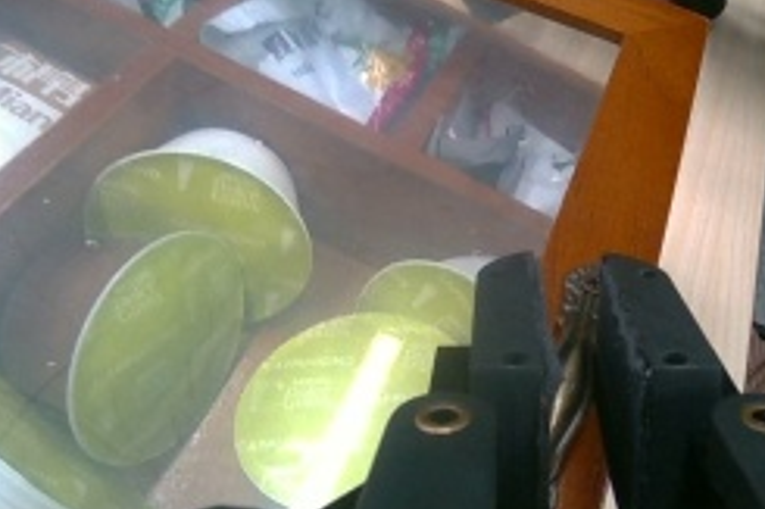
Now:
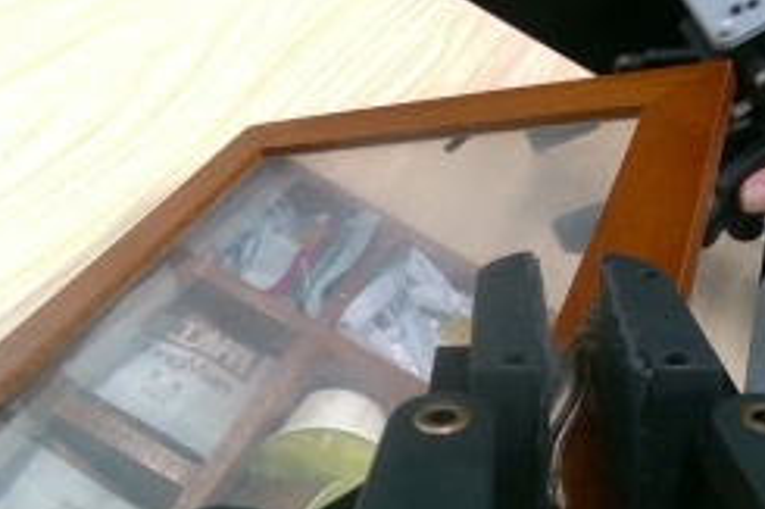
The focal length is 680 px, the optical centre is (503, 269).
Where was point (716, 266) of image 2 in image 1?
[725, 53]
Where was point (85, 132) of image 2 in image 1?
out of view
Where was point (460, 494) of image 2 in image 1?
on the gripper
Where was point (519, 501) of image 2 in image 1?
on the gripper
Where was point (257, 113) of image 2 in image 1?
out of view
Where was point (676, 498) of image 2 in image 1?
on the gripper
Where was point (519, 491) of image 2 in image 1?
on the gripper
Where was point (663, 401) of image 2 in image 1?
on the gripper
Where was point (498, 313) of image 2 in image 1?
on the gripper
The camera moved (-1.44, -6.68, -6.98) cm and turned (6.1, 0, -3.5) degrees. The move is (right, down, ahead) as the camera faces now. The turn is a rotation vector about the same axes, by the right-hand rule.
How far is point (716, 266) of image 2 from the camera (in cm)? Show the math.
Match in image 1: (725, 53)
Lens distortion: small
With the camera's turn undone = (725, 53) rotated by (-6.1, 0, 3.5) degrees = (729, 144)
Disparity in y = 144 − 266 = -122 px
Pixels from centre = 144 − 269 = -125 px
Depth = (focal length × move down − pixels from centre × move ahead) ÷ disparity = (680 × (-6.68) − (-125) × (-6.98)) ÷ (-122) = (-4542.4 − 872.5) ÷ (-122) = -5414.9 ÷ (-122) = 44.4 cm
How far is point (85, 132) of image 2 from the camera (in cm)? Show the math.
Match in image 1: out of view, so can't triangulate
Depth by eye ≈ 31.9 cm
